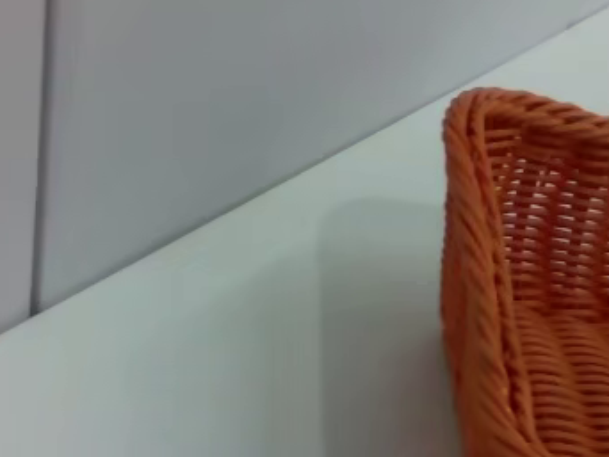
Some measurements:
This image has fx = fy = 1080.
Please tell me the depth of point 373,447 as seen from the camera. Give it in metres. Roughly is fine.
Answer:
0.43 m
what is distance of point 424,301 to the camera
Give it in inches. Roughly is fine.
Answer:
20 in
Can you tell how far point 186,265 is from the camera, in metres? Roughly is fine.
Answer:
0.48 m
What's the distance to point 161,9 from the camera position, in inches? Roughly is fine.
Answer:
15 in
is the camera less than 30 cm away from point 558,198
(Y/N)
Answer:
N
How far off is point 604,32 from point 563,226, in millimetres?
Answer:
288 mm
